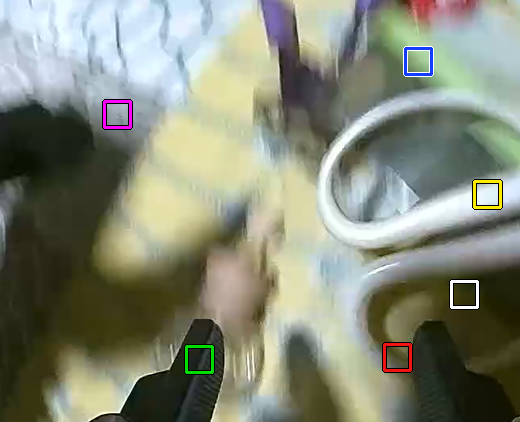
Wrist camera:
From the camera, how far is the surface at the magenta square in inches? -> 10 inches
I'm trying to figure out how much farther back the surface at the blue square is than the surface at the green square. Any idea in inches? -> 2 inches
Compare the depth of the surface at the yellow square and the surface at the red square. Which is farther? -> the surface at the red square
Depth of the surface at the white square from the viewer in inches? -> 6 inches
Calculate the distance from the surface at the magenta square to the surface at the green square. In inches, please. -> 7 inches
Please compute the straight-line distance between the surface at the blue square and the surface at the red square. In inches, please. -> 4 inches
